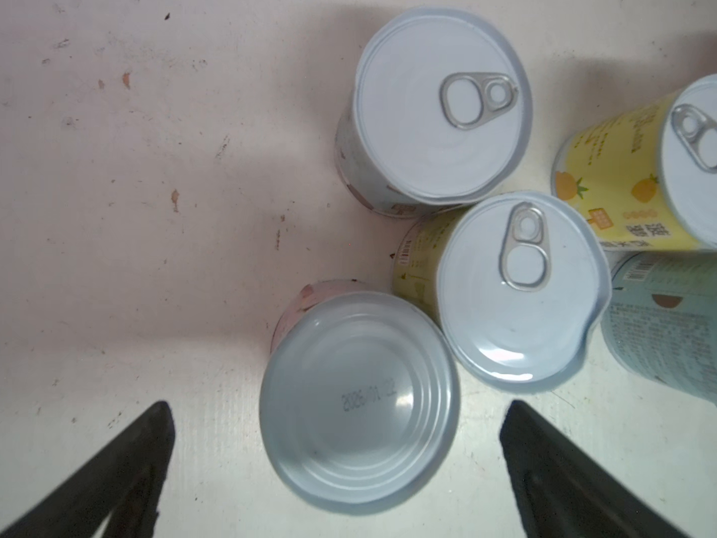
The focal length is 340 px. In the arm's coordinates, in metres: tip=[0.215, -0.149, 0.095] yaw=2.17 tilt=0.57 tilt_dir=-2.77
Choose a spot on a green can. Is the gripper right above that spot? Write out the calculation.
Green can: pixel (708, 320)
Spot straight below the gripper: (322, 388)
Error right in the picture ≈ 0.174 m
Error up in the picture ≈ 0.018 m
Picture right, in the arm's axes = (cos(yaw), sin(yaw)) = (cos(2.17), sin(2.17)) = (-0.564, 0.826)
Picture up, in the arm's axes = (-sin(yaw), cos(yaw)) = (-0.826, -0.564)
Move = error right · picture right + error up · picture up = 0.174 · (-0.564, 0.826) + 0.018 · (-0.826, -0.564) = (-0.113, 0.134) m
New position = tip + move = (0.215, -0.149) + (-0.113, 0.134) = (0.102, -0.015) m
Distance to move = √((-0.113)² + 0.134²) = 0.175 m
Lined up (within 0.02 m)? 0.175 ≥ 0.02, so no
